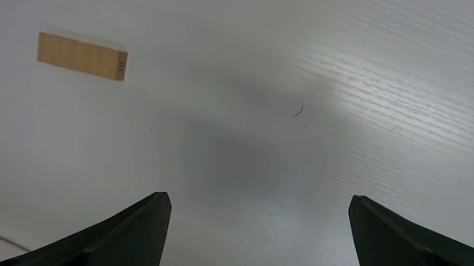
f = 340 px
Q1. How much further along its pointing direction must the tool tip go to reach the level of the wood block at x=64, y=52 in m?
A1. 0.172 m.

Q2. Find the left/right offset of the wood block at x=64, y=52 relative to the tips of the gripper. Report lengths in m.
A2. Left 0.164 m.

